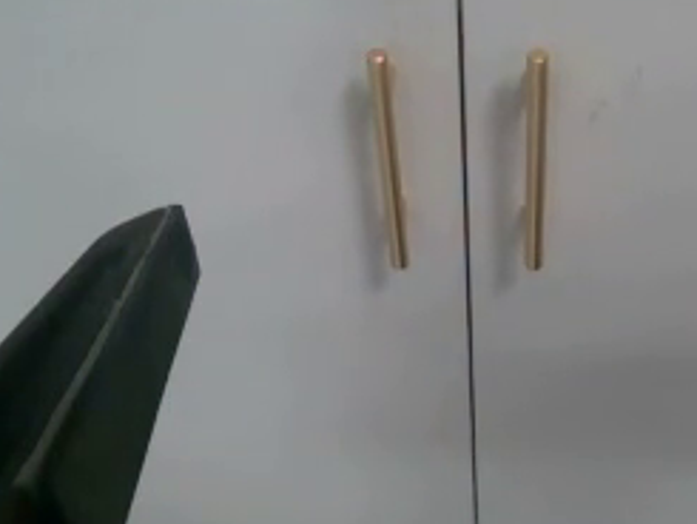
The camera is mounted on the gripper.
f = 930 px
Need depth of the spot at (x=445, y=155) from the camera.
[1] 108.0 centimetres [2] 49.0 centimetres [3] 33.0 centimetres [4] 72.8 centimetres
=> 2
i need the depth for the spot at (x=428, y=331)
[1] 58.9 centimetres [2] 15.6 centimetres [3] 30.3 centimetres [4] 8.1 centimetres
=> 1
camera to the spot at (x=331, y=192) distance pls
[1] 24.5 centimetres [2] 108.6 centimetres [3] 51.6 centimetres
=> 3
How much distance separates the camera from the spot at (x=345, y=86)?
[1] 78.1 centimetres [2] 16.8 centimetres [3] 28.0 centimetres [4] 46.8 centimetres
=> 4
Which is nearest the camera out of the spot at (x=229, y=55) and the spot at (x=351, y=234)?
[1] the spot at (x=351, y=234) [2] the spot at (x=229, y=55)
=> 2
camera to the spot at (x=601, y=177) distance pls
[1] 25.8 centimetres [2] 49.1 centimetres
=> 2
